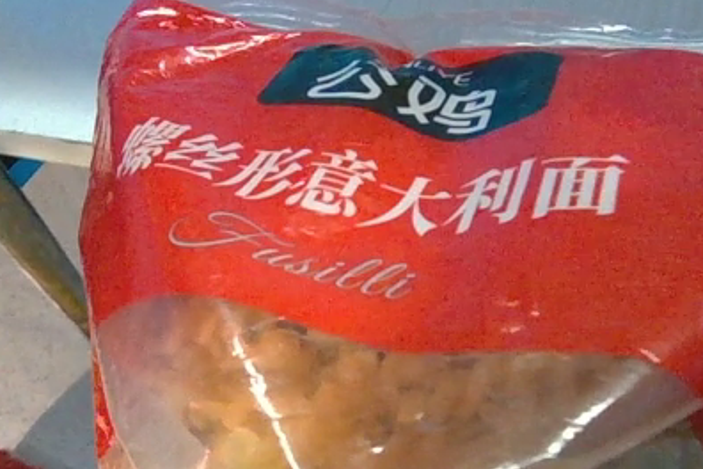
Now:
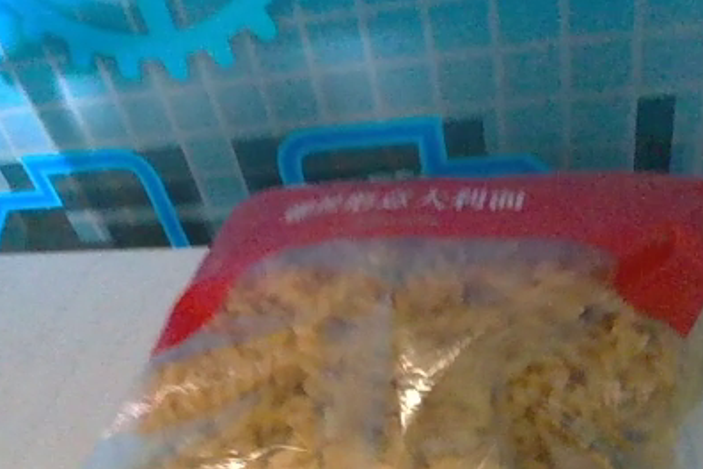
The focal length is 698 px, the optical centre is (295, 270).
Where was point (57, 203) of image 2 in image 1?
out of view
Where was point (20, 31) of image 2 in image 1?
out of view
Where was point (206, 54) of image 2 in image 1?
out of view
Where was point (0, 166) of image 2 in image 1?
out of view
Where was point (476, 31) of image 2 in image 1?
out of view
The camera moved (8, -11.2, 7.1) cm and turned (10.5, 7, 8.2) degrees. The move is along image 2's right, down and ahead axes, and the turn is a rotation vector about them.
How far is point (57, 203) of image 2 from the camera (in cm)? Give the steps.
Same point in image 1: out of view, so can't triangulate
Depth: about 58.5 cm
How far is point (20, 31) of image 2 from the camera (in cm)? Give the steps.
Same point in image 1: out of view, so can't triangulate
Depth: about 47.8 cm
